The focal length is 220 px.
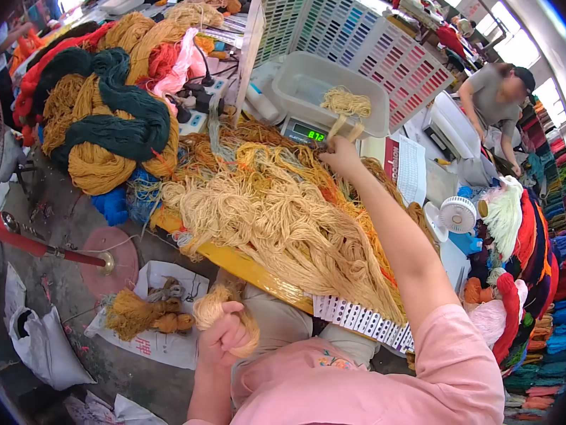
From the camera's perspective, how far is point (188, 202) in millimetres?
413

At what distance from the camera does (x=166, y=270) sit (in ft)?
2.926

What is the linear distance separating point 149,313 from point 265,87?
97.6cm

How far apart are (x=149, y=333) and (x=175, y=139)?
94.9 centimetres

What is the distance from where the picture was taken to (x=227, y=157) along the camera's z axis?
0.461 m

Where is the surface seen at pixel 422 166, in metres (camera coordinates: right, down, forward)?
(0.426, -0.141, 0.559)

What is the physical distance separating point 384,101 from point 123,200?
2.197 ft

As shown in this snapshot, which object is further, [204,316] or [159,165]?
[159,165]

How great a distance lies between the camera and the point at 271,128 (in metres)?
0.512

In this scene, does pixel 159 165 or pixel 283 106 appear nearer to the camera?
pixel 159 165

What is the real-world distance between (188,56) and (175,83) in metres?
0.093

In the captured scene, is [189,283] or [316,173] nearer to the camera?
[316,173]

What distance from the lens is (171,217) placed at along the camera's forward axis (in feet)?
1.412

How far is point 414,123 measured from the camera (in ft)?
2.188

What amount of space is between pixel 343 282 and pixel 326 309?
72 millimetres

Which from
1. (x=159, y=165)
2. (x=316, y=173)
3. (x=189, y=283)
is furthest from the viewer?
(x=189, y=283)

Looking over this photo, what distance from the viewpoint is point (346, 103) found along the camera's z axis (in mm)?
507

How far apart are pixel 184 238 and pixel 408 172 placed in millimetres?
597

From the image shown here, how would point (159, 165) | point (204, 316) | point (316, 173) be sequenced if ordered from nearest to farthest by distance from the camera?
point (204, 316) → point (159, 165) → point (316, 173)

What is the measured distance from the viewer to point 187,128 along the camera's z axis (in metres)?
0.452

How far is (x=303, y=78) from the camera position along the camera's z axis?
0.519 meters

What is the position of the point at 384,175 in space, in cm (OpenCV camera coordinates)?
(27.4, -10.1, 54.4)

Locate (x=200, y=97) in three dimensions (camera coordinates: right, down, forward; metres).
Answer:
(-0.192, -0.270, 0.439)
